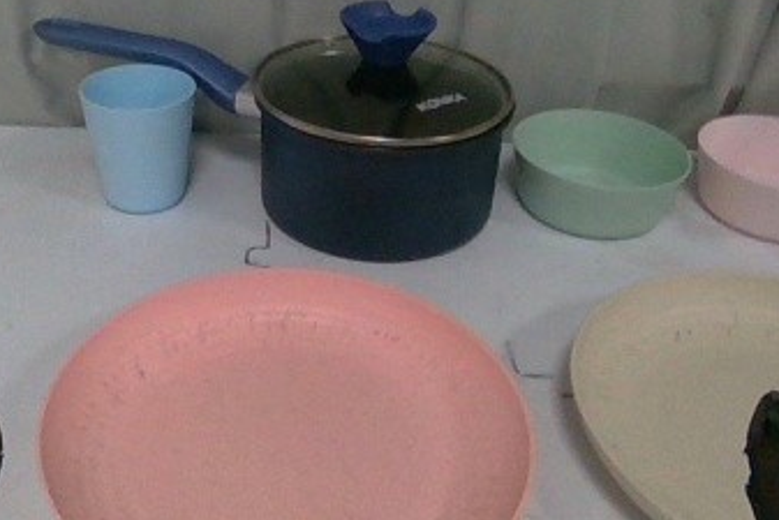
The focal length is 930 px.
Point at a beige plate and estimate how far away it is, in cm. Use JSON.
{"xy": [678, 354], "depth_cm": 50.4}
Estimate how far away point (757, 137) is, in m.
0.679
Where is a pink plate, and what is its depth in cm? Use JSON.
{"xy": [287, 451], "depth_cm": 43.8}
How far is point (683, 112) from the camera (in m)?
0.703
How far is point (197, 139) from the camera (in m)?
0.725
